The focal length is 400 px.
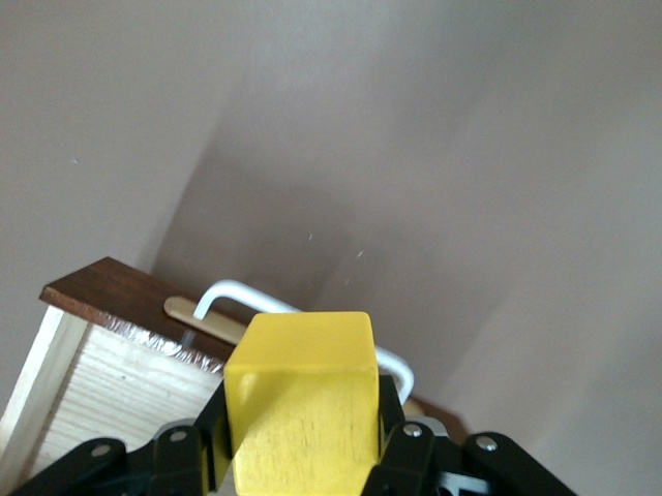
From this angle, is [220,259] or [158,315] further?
[220,259]

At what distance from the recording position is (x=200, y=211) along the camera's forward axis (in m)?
0.40

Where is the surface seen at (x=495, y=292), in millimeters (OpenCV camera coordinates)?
(180, 48, 443)

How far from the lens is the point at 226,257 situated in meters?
0.41

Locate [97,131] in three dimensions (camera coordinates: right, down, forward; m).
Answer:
(-0.221, -0.111, 0.372)

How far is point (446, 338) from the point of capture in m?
0.46

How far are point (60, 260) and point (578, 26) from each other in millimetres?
554

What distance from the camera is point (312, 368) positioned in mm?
125

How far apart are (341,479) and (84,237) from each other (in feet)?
1.24

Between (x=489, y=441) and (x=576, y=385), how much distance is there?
47.3 cm

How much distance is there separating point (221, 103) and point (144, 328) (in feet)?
0.75

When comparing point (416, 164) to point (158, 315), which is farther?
point (416, 164)

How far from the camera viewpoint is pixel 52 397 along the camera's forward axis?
0.986 ft

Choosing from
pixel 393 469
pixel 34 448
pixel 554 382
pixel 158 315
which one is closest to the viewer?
pixel 393 469

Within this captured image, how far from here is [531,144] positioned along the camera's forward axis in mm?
401

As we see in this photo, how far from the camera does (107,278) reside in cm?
26.8

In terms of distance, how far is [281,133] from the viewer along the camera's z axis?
1.258 ft
